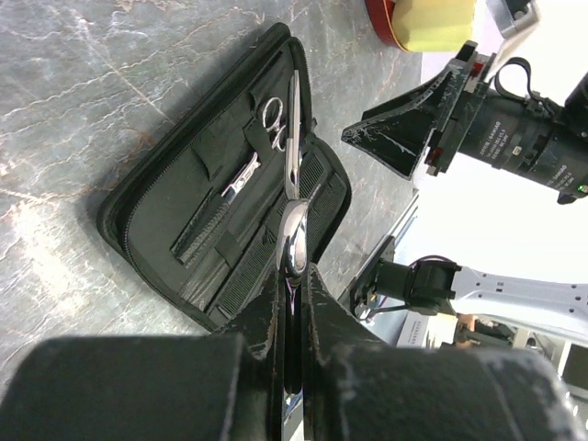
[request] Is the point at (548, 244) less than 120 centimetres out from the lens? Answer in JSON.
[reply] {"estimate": true}
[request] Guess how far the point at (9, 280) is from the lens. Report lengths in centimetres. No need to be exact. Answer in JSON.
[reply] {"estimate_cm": 17}
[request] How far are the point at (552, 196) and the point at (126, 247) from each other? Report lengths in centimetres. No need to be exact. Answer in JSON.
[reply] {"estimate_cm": 81}
